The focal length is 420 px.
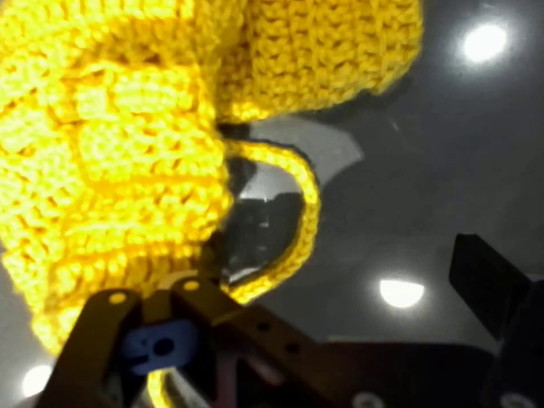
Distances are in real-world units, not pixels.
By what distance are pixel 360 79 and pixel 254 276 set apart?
0.097 m

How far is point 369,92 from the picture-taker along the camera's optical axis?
0.616 feet

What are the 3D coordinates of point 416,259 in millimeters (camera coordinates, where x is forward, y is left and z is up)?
(197, -68, -26)

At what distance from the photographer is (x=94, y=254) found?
127 millimetres

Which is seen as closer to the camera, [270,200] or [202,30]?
[202,30]

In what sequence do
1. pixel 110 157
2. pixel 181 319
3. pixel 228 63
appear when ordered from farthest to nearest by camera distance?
pixel 228 63 → pixel 110 157 → pixel 181 319

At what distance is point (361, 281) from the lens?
0.199 meters

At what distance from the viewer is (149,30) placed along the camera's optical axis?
0.423ft

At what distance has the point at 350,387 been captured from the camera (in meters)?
0.071

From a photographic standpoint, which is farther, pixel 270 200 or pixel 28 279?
pixel 270 200

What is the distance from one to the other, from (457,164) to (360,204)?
4.7 centimetres

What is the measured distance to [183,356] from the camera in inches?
4.39

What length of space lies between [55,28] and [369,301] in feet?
0.552

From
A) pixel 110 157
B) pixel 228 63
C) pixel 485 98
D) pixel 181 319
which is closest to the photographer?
pixel 181 319

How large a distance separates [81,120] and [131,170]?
0.022 meters

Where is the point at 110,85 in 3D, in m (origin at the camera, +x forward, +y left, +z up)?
(0.126, 0.049, 0.036)

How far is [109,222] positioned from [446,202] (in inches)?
5.78

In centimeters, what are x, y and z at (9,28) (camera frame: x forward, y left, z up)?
(13.3, 8.5, 5.7)

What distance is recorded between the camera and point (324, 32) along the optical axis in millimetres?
162

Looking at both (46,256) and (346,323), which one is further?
(346,323)

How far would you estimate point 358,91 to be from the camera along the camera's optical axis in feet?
0.565

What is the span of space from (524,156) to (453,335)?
90mm

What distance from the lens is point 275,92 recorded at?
0.551ft
